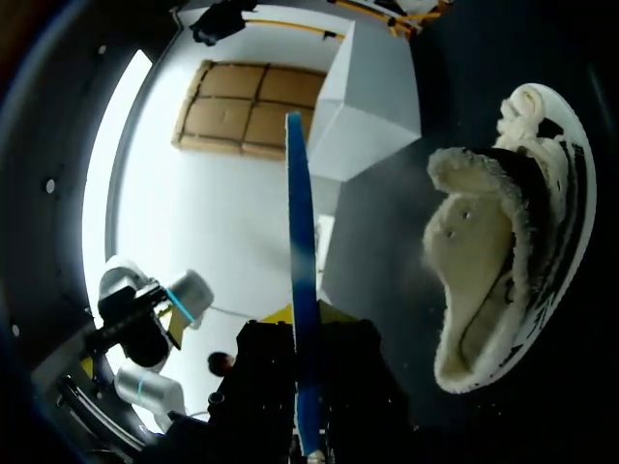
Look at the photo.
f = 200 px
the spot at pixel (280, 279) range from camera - 1.528 metres
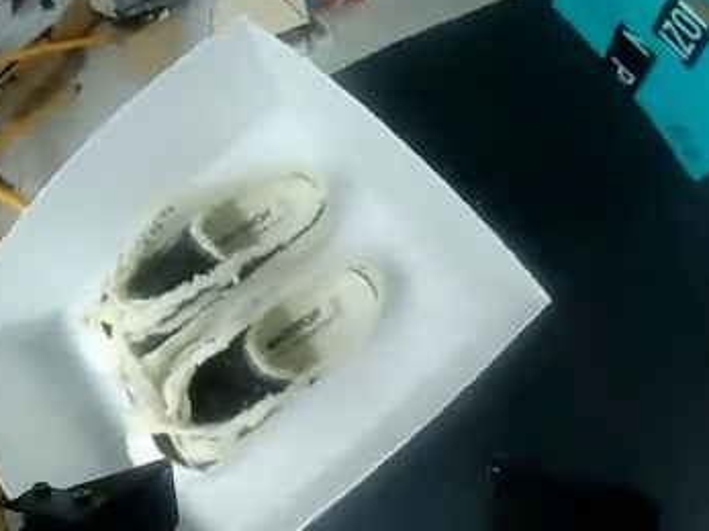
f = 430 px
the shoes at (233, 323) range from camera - 0.302 metres
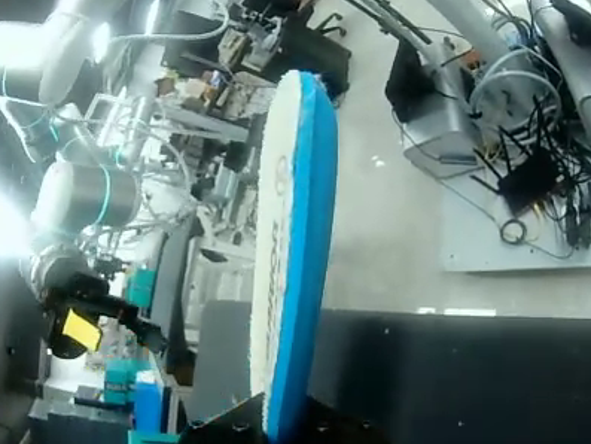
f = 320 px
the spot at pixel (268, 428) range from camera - 0.073 metres
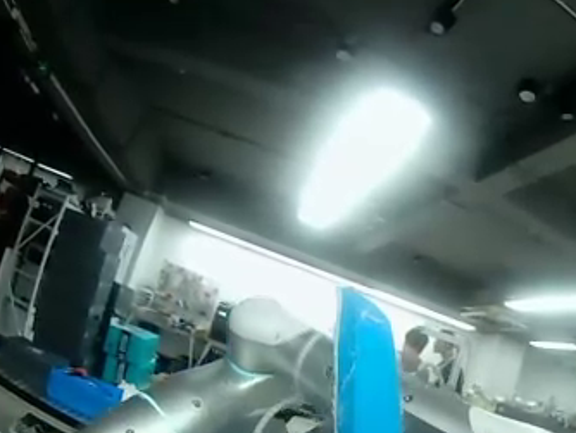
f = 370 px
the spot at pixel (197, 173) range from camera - 5.018 metres
